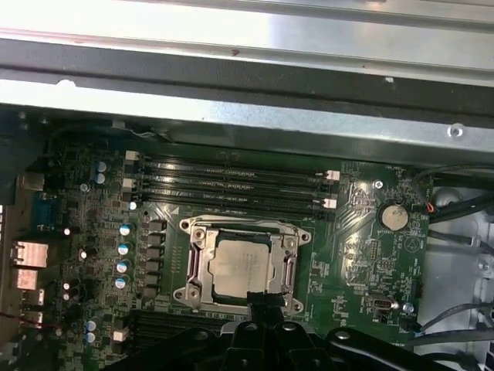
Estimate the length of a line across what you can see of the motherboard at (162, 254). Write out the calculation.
Physical size ≈ 30.8 cm
Edge pixels: (17, 254), (424, 254)
Size in pixels = 424 − 17 = 407 px
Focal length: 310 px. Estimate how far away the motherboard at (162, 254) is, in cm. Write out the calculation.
Distance = focal length × physical size / size in pixels = 310 × 30.8 / 407 = 23.5 cm
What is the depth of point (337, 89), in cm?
8.9
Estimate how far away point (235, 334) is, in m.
0.106
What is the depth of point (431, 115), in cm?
9.0
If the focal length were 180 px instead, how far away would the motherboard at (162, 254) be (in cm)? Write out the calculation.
Distance = focal length × physical size / size in pixels = 180 × 30.8 / 407 = 13.6 cm
